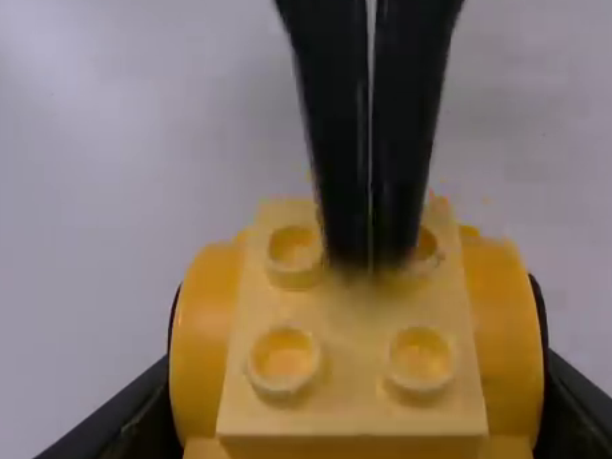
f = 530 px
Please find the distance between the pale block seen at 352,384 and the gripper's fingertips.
The gap is 3.2 cm.
